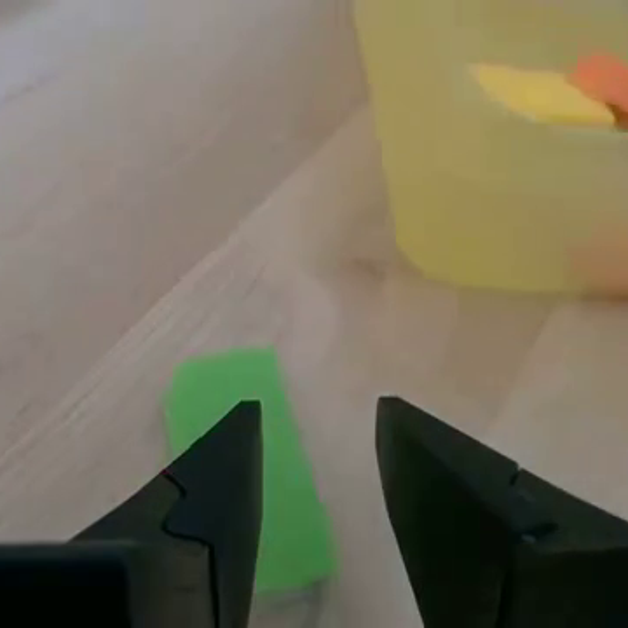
<question>What forward advance puts the fingertips level with the stray green spatula near <290, 498>?
(A) 1.5 cm (B) 3.2 cm</question>
<answer>A</answer>
<question>Give me the in-plane correction for aiming the gripper at the stray green spatula near <290, 498>.
(A) left: 0.3 cm / up: 3.0 cm (B) left: 0.3 cm / down: 3.0 cm</question>
<answer>B</answer>
